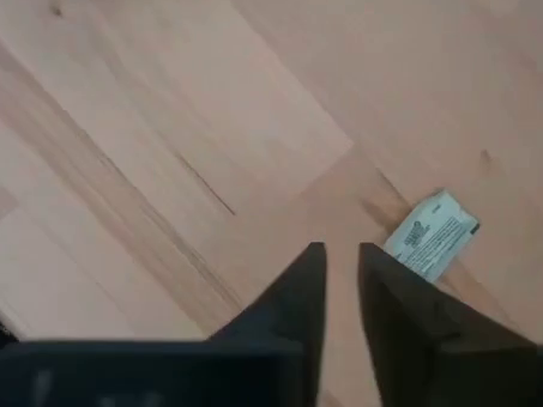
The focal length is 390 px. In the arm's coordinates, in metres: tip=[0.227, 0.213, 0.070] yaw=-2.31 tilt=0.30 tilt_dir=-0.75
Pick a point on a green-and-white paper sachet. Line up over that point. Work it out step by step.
Green-and-white paper sachet: pixel (430, 235)
Spot straight below the gripper: (326, 218)
Gap right in the image ≈ 0.052 m
Gap up in the image ≈ -0.008 m
Image right, in the arm's axes = (cos(yaw), sin(yaw)) = (cos(-2.31), sin(-2.31)) = (-0.674, -0.739)
Image up, in the arm's axes = (-sin(yaw), cos(yaw)) = (0.739, -0.674)
Move = gap right × image right + gap up × image up = 0.052 × (-0.674, -0.739) + (-0.008) × (0.739, -0.674) = (-0.041, -0.033) m
Goal = tip + move = (0.227, 0.213) + (-0.041, -0.033) = (0.186, 0.180) m
Length of the move = √((-0.041)² + (-0.033)²) = 0.053 m
Lined up to begin with (within 0.02 m)? 0.053 ≥ 0.02, so no
